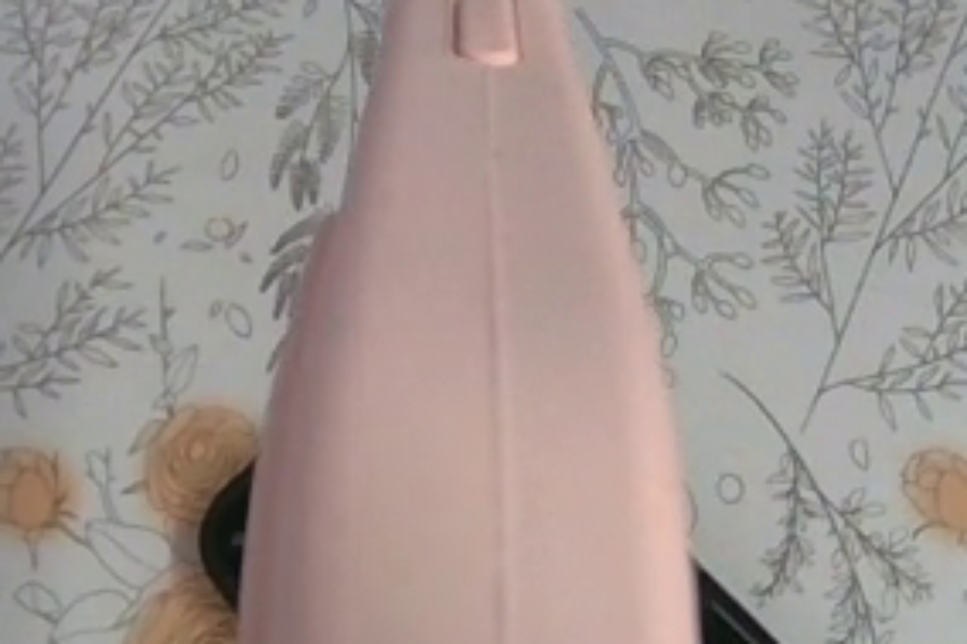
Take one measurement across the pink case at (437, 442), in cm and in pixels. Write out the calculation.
Physical span ~ 2.1 cm
Edge pixels: (263, 442), (675, 442)
Apparent span = 675 - 263 = 412 px
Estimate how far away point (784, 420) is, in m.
0.33
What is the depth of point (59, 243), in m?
0.35
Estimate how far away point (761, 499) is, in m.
0.32
